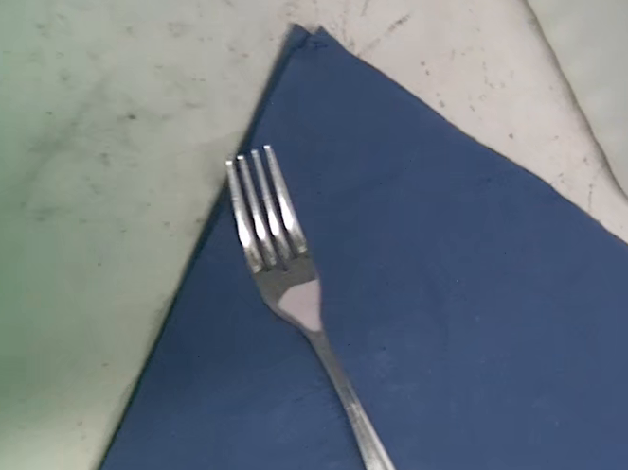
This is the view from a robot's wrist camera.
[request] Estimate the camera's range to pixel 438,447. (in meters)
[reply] Around 0.234 m.
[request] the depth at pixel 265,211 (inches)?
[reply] Around 9.2 in.
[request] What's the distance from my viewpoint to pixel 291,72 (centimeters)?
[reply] Around 25.0 cm.
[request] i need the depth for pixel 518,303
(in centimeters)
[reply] Around 25.9 cm.
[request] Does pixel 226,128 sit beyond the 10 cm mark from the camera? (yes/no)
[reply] Yes.
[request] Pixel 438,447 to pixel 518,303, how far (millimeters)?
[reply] Around 66 mm.
